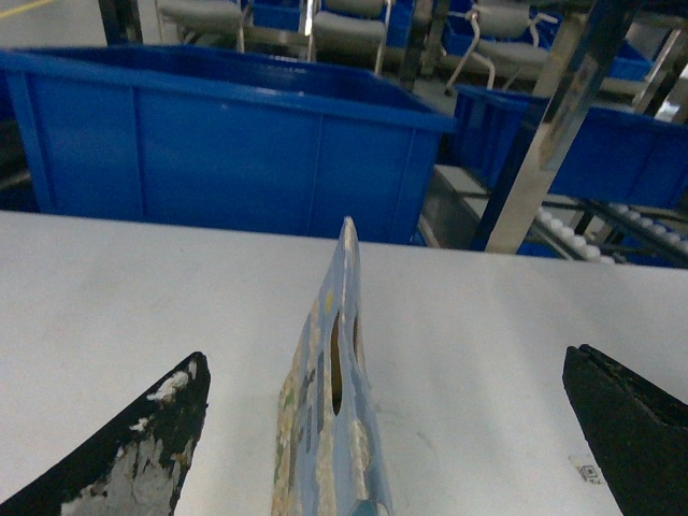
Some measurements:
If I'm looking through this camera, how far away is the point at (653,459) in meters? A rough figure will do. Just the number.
0.08
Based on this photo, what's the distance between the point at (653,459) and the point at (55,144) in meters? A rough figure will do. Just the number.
0.55
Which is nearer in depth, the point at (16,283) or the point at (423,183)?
point at (16,283)
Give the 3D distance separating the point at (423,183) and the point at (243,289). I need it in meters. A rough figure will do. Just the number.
0.24
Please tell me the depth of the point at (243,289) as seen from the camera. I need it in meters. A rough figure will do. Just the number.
0.38
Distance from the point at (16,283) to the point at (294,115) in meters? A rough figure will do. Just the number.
0.29
